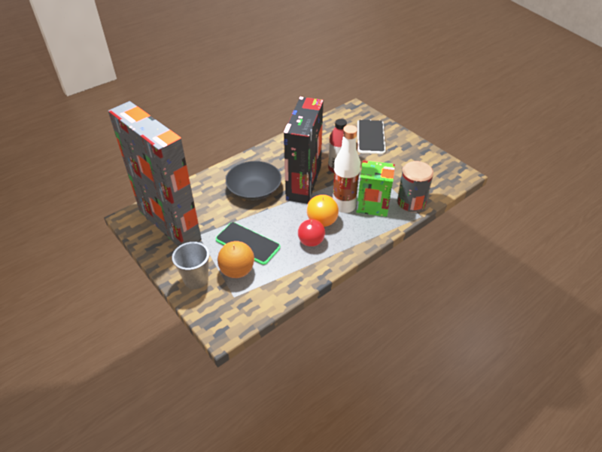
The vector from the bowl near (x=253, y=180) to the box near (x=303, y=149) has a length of 231 millimeters.
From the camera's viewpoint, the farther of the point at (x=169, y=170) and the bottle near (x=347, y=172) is the bottle near (x=347, y=172).
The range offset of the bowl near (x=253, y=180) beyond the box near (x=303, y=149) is 180 millimeters.
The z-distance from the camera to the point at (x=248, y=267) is 1103 millimeters.
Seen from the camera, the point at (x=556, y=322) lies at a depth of 2060 millimeters.
